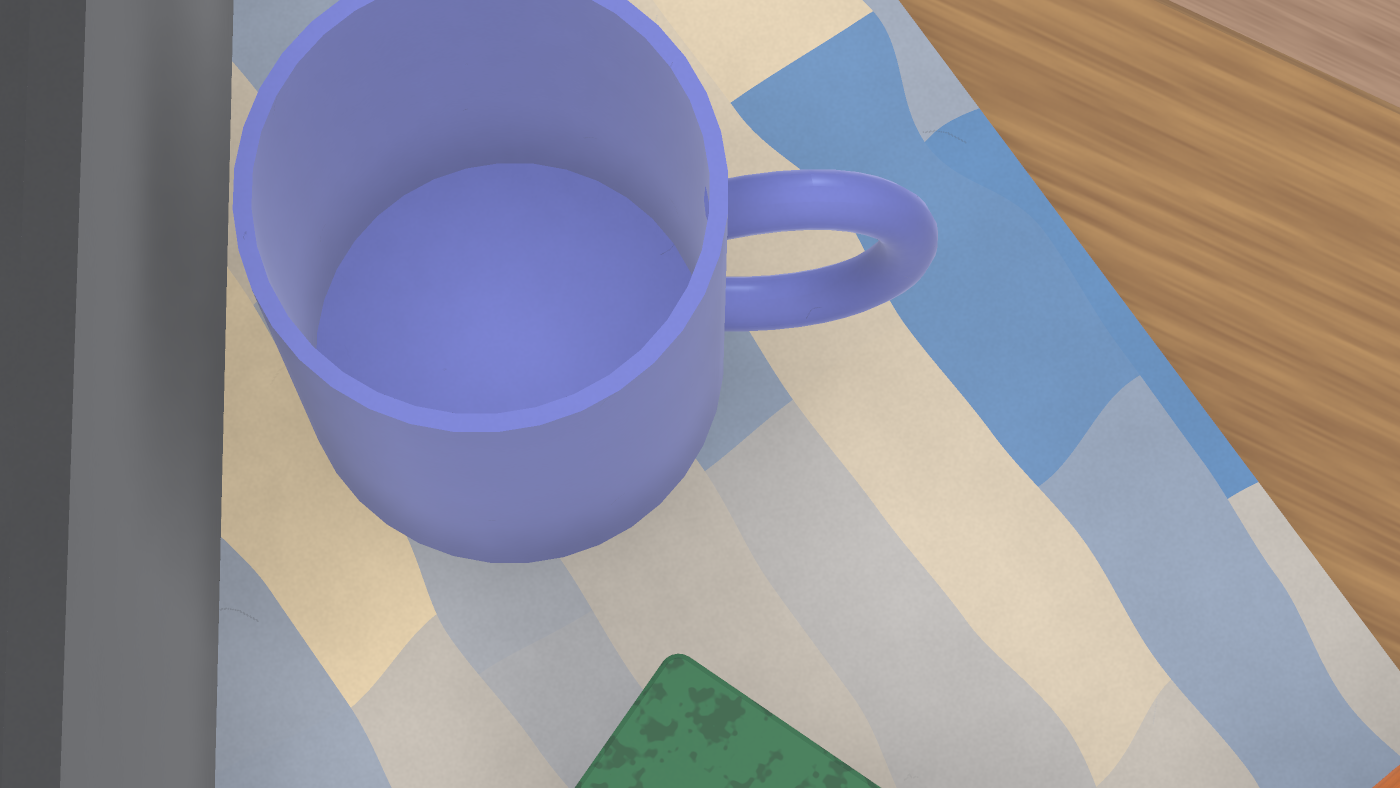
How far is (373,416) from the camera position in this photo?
607 millimetres

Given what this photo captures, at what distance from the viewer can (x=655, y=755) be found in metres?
0.67

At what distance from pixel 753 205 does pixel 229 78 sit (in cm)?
14.4

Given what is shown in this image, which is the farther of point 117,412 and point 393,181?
point 393,181

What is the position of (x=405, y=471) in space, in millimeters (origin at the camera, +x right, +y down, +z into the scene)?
(-49, 13, 643)

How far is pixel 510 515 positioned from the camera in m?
0.67

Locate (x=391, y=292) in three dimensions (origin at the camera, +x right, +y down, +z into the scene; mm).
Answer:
(-58, -19, 716)

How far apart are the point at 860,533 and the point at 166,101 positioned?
0.16 meters

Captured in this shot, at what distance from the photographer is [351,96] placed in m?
0.65

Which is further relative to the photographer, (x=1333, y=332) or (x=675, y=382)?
(x=1333, y=332)

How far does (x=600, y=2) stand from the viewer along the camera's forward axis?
61.7cm

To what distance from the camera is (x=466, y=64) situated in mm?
663

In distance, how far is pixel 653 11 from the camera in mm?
733

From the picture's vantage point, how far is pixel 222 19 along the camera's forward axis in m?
0.72

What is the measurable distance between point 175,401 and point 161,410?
17 millimetres

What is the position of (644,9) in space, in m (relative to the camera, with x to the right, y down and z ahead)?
(-0.011, -0.074, 0.733)

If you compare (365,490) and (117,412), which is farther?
(365,490)

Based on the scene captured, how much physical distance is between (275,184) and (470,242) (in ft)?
0.29

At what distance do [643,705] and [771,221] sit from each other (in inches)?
3.73

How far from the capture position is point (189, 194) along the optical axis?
668 millimetres

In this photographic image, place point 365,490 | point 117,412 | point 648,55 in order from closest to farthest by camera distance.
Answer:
point 117,412, point 648,55, point 365,490

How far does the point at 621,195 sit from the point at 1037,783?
13.4 centimetres

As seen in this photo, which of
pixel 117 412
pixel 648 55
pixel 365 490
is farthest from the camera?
pixel 365 490
